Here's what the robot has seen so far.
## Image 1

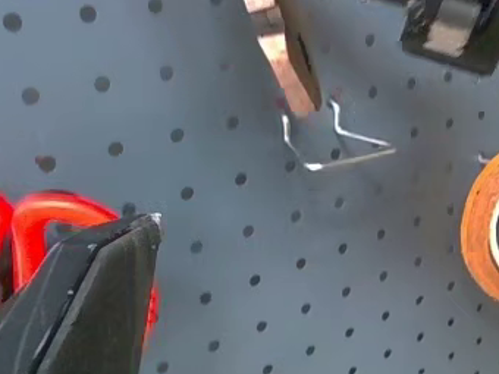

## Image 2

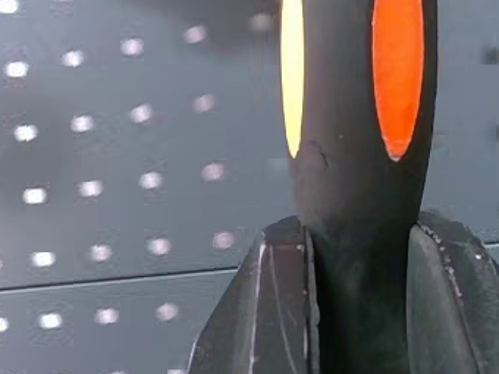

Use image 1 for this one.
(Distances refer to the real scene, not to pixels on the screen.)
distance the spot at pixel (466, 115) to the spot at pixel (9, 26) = 0.212 m.
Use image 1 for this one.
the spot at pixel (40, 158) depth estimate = 0.210 m.
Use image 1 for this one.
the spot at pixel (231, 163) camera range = 0.241 m.
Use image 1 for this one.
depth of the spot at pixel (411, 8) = 0.133 m.
